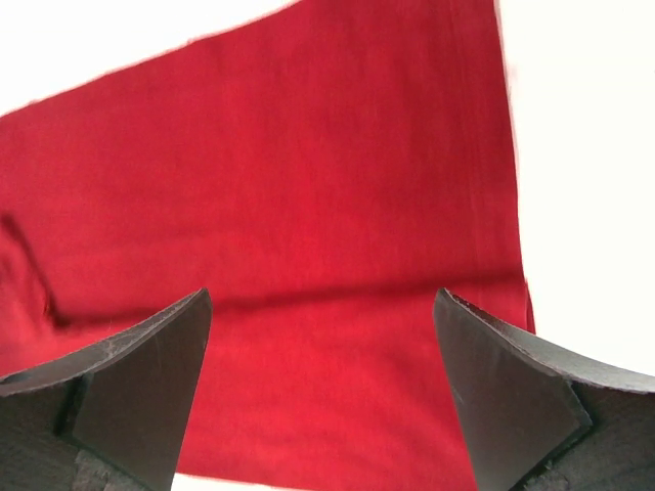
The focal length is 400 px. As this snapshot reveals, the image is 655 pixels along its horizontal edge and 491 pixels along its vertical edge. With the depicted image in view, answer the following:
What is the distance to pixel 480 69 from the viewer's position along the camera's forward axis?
0.658ft

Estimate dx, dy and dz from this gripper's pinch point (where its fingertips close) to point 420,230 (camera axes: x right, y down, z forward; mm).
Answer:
(56, -30, 82)

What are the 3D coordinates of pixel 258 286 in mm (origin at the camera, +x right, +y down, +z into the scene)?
(-46, 28, 277)

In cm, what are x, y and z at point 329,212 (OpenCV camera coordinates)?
(0.2, -2.1, 24.6)

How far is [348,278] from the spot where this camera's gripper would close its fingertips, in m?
0.106

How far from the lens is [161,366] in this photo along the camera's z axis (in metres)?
0.105

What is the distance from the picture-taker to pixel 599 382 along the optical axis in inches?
2.63

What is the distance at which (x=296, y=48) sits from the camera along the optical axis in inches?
8.89

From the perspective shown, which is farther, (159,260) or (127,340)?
(159,260)

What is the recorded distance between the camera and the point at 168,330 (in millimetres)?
110

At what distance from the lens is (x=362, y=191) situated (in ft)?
0.773

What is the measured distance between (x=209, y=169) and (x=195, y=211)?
0.105 ft

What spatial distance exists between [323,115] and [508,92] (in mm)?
98

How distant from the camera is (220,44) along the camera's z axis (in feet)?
0.787

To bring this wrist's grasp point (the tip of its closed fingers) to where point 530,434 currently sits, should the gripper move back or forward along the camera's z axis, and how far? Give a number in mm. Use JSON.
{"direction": "back", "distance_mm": 69}

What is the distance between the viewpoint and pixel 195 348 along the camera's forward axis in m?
0.133

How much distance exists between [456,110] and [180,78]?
0.565 ft

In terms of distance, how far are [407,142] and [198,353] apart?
154mm

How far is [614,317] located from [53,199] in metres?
0.395

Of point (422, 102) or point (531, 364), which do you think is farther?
point (422, 102)

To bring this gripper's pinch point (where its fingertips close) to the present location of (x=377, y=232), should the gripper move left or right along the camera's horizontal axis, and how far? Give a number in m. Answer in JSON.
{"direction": "right", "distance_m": 0.033}

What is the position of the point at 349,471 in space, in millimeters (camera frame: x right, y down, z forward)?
(18, 165, 292)

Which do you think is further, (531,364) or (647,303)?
(647,303)

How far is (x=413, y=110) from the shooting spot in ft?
0.705

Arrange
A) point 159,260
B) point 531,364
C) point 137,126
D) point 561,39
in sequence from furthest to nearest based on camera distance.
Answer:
point 159,260 > point 137,126 > point 561,39 > point 531,364

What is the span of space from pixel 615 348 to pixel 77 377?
250 millimetres

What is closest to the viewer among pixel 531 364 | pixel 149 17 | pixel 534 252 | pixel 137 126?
pixel 531 364
